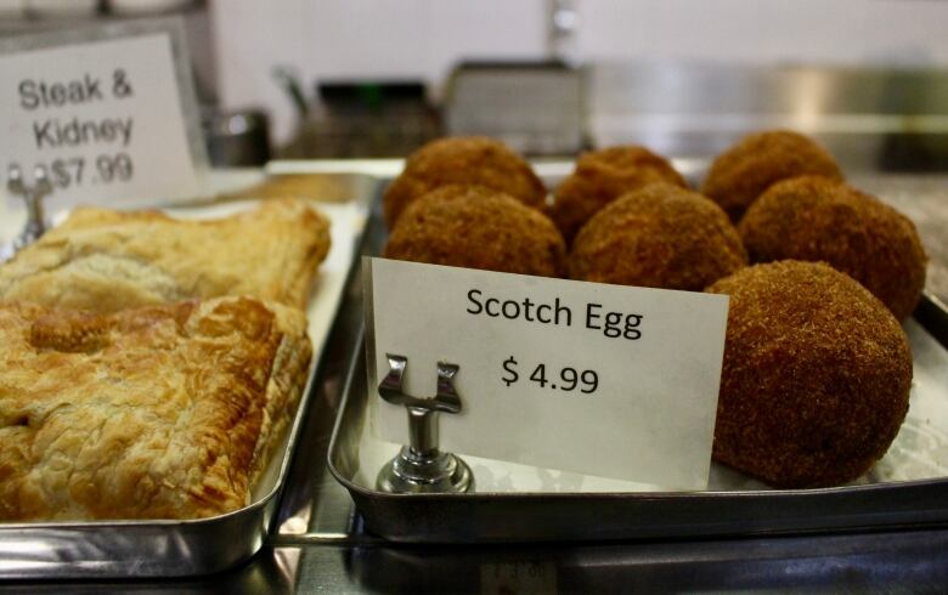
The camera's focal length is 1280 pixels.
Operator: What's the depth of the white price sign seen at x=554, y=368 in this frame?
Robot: 39.0 cm.
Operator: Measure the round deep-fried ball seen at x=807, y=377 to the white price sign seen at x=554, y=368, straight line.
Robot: 8.1 cm.
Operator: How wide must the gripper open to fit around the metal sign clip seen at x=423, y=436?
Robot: 3.1 cm.
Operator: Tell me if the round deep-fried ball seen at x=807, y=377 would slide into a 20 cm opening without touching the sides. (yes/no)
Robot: Yes.
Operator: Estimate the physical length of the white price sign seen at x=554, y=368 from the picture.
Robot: 10.9 cm.
